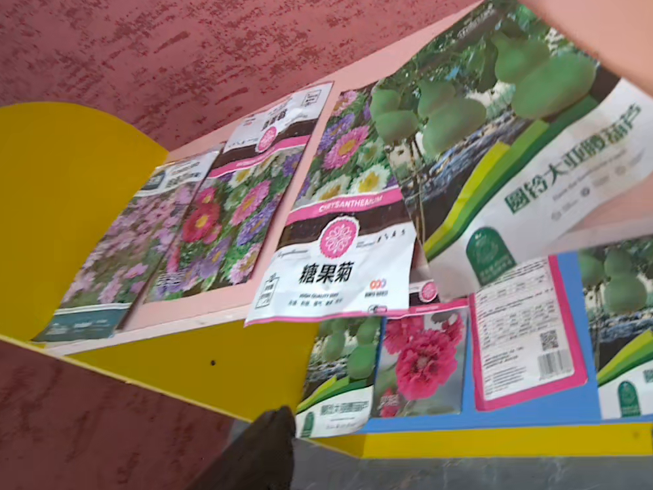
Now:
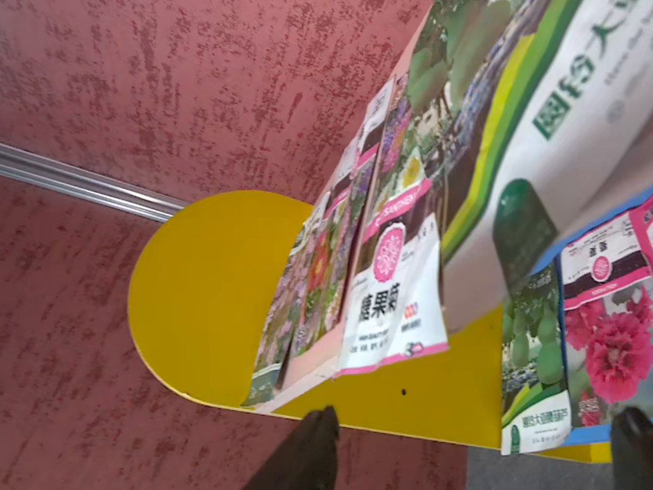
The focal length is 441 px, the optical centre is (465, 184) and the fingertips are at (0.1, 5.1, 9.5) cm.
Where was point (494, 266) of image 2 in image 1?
[467, 272]
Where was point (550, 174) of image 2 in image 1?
[513, 233]
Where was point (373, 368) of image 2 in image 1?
[317, 319]
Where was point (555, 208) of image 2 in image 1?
[516, 252]
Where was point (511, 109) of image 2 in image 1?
[488, 184]
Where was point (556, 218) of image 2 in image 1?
[516, 257]
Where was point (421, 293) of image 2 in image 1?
[392, 274]
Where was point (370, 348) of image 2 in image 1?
[313, 304]
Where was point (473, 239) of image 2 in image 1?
[449, 252]
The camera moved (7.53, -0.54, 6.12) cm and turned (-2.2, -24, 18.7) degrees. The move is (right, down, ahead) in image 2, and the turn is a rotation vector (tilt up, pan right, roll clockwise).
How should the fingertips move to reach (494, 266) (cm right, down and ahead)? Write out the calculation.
Match in image 1: (467, 272)
Lens distortion: small
With the camera's turn undone = (467, 272) rotated by (2.2, 24, -18.7) degrees = (689, 225)
Parallax in x = 689 - 494 = 195 px
Pixels from centre = 689 - 465 = 224 px
Depth = (focal length * move right - pixels from centre * move ahead) / parallax = (441 * 7.53 - 224 * 6.12) / 195 = (3320.73 - 1370.88) / 195 = 1949.85 / 195 = 10.0 cm
Right of the camera ~ 0.6 cm
Down from the camera ~ 1.7 cm
Offset = (right, down, depth) - fingertips = (0.6, 1.7, 10.0) - (0.1, 5.1, 9.5) = (0.5, -3.4, 0.5) cm
Between the fingers? no
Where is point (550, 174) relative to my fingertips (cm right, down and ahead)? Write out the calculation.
Match in image 1: (513, 233)
Lens distortion: small
With the camera's turn undone = (513, 233) rotated by (2.2, 24, -18.7) degrees = (731, 168)
Parallax in x = 731 - 550 = 181 px
Pixels from centre = 731 - 465 = 266 px
Depth = (focal length * move right - pixels from centre * move ahead) / parallax = (441 * 7.53 - 266 * 6.12) / 181 = (3320.73 - 1627.92) / 181 = 1692.81 / 181 = 9.4 cm
Right of the camera = (x - centre x) * depth / focal length = (550 - 465) * 9.4 / 441 = 1.8 cm
Down from the camera = (y - centre y) * depth / focal length = (174 - 184) * 9.4 / 441 = -0.2 cm
Offset = (right, down, depth) - fingertips = (1.8, -0.2, 9.4) - (0.1, 5.1, 9.5) = (1.7, -5.3, -0.1) cm
Between the fingers? no
